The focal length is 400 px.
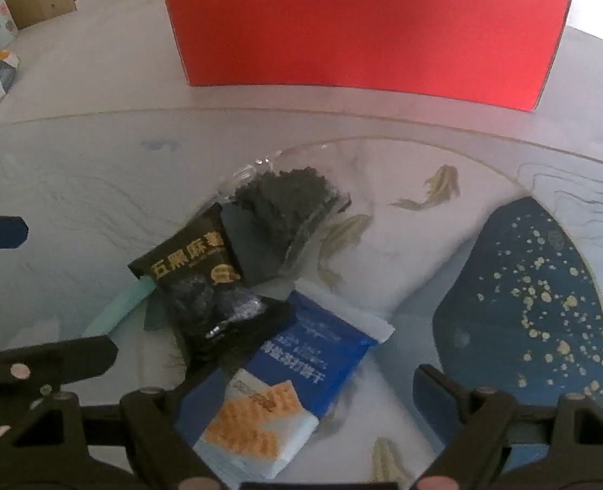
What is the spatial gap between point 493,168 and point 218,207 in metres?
0.17

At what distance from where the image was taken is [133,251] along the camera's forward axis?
8.68 inches

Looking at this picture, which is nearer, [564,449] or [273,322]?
[564,449]

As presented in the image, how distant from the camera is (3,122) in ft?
1.12

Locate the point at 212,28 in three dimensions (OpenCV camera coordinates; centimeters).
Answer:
(-6.7, -16.0, 26.2)

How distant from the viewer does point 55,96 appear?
350 millimetres

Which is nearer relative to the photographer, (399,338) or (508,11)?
(399,338)

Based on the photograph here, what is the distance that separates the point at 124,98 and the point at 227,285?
246mm

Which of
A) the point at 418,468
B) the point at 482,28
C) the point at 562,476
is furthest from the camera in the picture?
the point at 482,28

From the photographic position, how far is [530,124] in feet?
0.86

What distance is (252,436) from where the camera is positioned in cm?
14.5

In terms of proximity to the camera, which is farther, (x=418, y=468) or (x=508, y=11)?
(x=508, y=11)

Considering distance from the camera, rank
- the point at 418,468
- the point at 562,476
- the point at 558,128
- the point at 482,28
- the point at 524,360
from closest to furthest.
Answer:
the point at 562,476 < the point at 418,468 < the point at 524,360 < the point at 482,28 < the point at 558,128

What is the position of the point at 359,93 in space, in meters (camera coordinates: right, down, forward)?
(0.043, -0.115, 0.289)

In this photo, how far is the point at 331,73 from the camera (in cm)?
28.6

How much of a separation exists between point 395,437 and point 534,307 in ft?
0.33

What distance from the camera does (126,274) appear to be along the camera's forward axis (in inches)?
8.32

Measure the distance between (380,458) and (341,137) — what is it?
195mm

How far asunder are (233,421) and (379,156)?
178 millimetres

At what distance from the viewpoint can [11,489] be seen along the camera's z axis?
0.04 metres

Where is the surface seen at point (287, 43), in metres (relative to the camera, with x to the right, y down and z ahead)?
(-0.011, -0.147, 0.267)

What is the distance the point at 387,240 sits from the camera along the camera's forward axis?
211 mm

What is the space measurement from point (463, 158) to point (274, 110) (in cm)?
13.8
